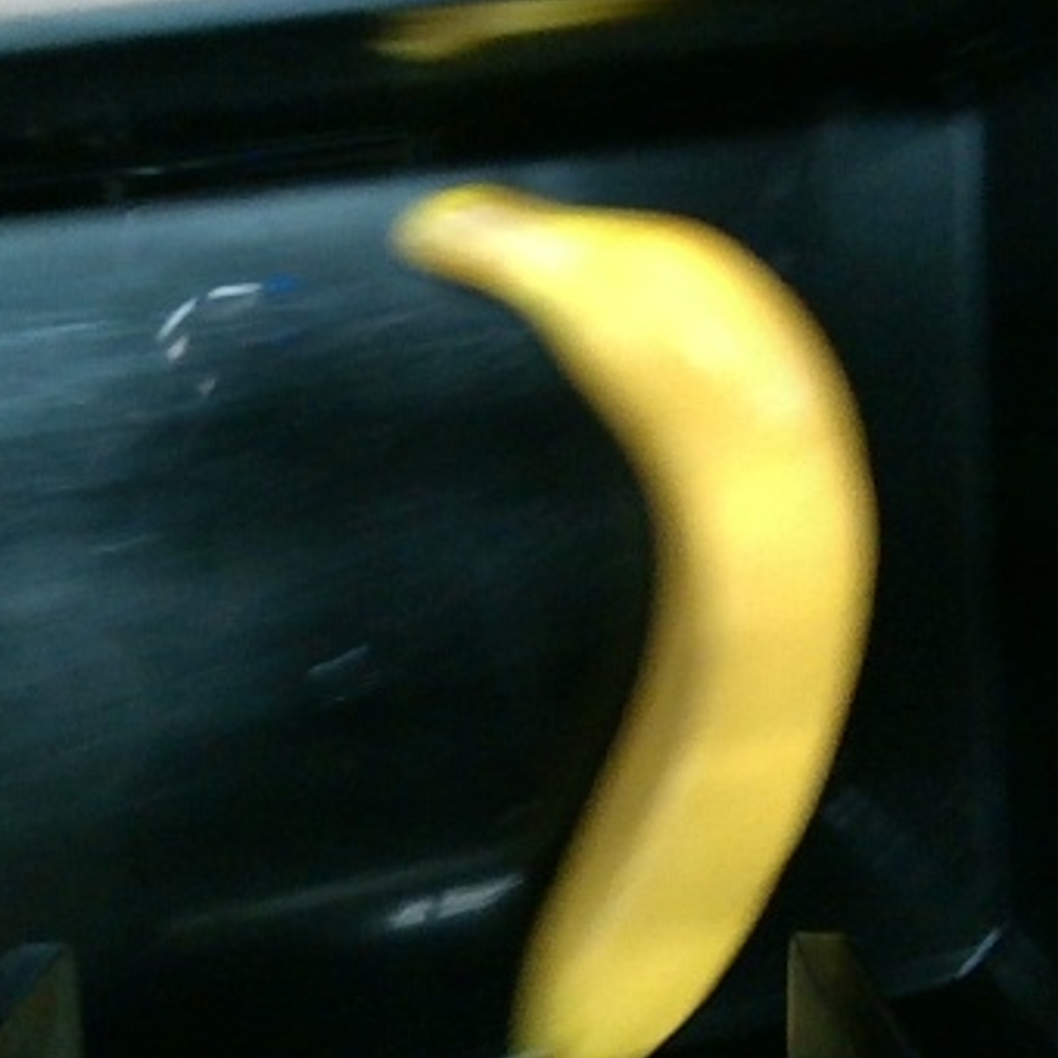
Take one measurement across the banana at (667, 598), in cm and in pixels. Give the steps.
Actual span ≈ 15.9 cm
Opposite edges: (612, 211), (722, 975)
Span in pixels = √((722 - 612)² + (975 - 211)²) = 772 px
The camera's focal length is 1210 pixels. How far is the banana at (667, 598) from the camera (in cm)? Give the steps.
Distance = focal length · actual span / span in pixels = 1210 · 15.9 / 772 = 24.9 cm
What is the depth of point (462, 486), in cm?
25.4
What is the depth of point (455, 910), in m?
0.28
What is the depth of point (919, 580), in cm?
27.9
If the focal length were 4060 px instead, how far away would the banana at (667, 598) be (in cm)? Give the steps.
Distance = focal length · actual span / span in pixels = 4060 · 15.9 / 772 = 83.6 cm
